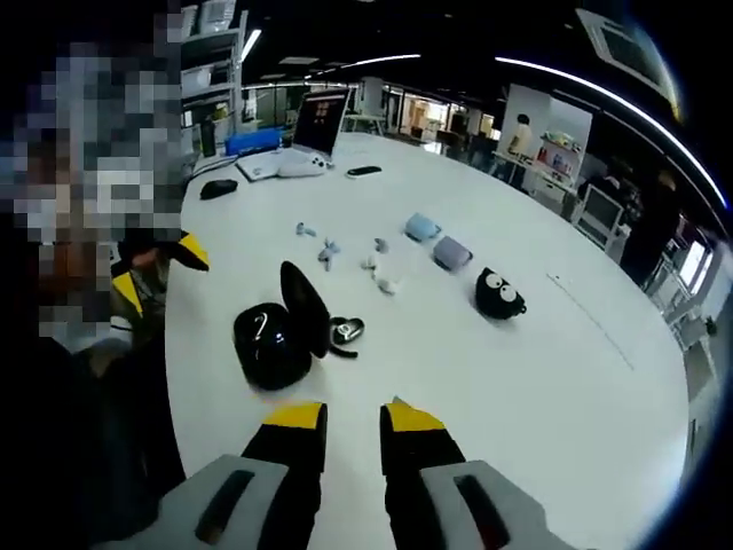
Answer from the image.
Need the farther of point (270, 284) and point (474, 164) from the camera.
a: point (270, 284) b: point (474, 164)
Answer: b: point (474, 164)
Farther one, point (351, 338) or point (418, 120)?
a: point (351, 338) b: point (418, 120)
Answer: b: point (418, 120)
depth from camera for point (300, 265)
a: 1417 millimetres b: 307 millimetres c: 660 millimetres
Answer: b: 307 millimetres
